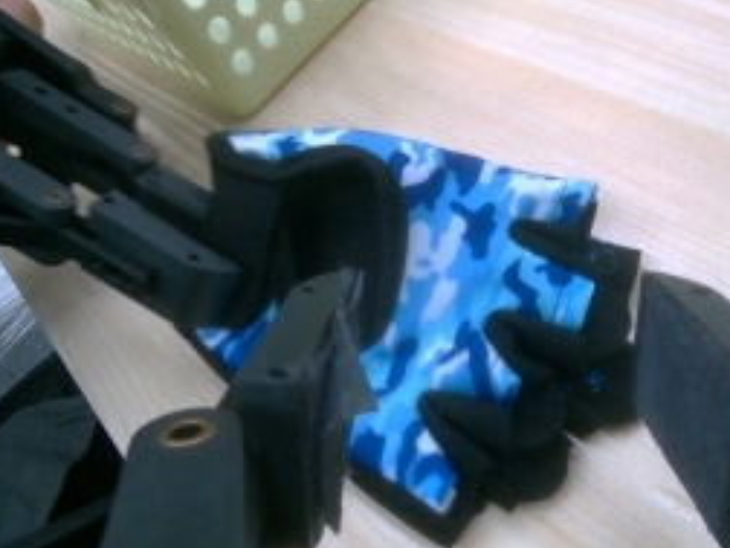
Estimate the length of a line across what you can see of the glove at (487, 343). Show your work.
Physical size: about 9.5 cm
Edges: (409, 141), (546, 495)
Size in pixels = sqrt((546 - 409)^2 + (495 - 141)^2) = 380 px
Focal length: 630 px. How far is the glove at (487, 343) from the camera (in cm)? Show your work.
Distance = focal length * physical size / size in pixels = 630 * 9.5 / 380 = 15.8 cm
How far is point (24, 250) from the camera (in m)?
0.162
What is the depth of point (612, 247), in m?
0.161
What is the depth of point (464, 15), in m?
0.251
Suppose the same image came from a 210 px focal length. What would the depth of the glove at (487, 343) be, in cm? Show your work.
Distance = focal length * physical size / size in pixels = 210 * 9.5 / 380 = 5.2 cm
